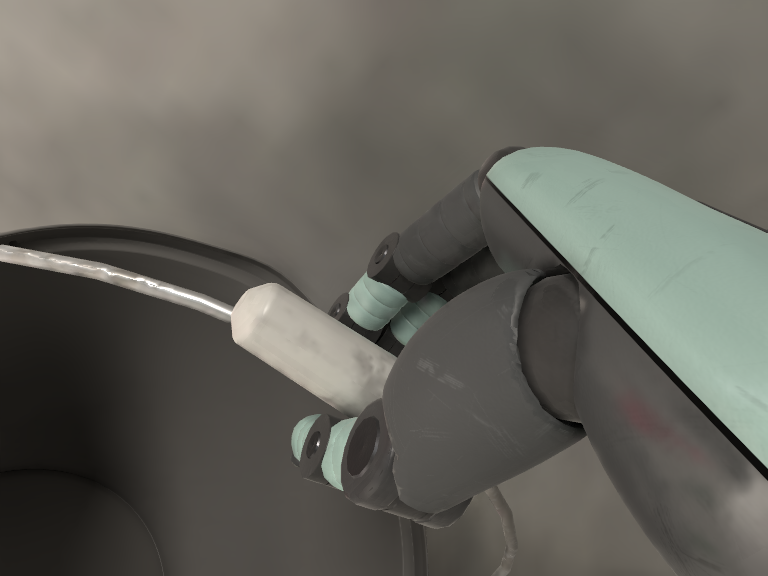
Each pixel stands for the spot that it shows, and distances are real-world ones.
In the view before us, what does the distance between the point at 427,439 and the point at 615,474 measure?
32 mm

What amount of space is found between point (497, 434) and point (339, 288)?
11.99 inches

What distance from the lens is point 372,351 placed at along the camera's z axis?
141mm

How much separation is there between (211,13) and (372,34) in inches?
3.43

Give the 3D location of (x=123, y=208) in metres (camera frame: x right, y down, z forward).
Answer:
(-0.179, -0.055, 0.372)

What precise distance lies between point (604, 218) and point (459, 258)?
65 millimetres

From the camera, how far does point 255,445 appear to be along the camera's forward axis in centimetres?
38.9

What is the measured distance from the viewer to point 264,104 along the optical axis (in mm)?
311

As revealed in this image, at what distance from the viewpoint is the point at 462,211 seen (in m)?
0.132

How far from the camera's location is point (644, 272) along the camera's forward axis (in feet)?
0.217

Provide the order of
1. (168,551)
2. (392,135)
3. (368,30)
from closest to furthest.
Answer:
(368,30) < (392,135) < (168,551)

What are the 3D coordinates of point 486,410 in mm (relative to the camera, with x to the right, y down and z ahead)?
(15, 18, 80)

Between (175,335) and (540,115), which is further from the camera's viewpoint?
(175,335)

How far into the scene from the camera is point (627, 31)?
0.851 ft

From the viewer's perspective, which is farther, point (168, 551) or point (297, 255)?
point (168, 551)

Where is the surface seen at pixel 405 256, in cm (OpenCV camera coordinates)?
(0.6, -0.9, 14.8)

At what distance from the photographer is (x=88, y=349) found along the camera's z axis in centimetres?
34.0

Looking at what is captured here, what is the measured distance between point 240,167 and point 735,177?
282 millimetres

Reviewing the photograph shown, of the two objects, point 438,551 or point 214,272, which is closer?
point 214,272

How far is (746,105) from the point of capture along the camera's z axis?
269 millimetres

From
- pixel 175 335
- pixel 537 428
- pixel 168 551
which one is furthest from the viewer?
pixel 168 551

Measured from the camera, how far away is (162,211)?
368mm

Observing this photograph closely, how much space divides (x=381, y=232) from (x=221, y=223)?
0.360 feet
